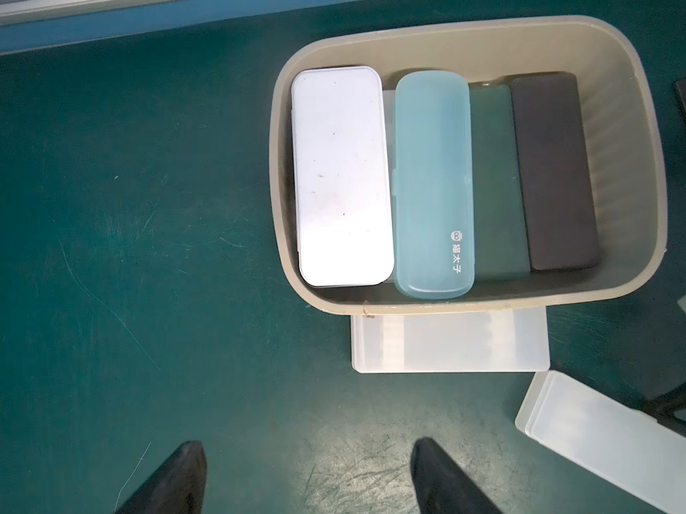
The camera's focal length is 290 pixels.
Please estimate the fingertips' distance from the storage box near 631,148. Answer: about 38.1 cm
